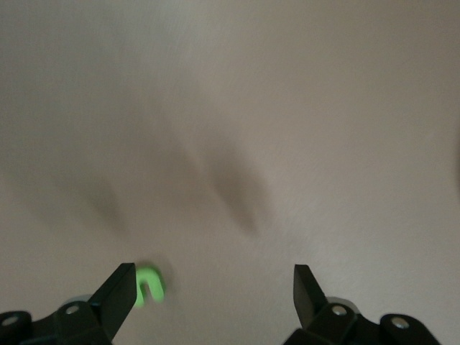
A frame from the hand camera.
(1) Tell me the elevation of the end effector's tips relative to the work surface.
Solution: 3.4 centimetres
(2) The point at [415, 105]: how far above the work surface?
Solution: 0.0 centimetres
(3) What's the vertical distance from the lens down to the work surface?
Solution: 18.9 centimetres
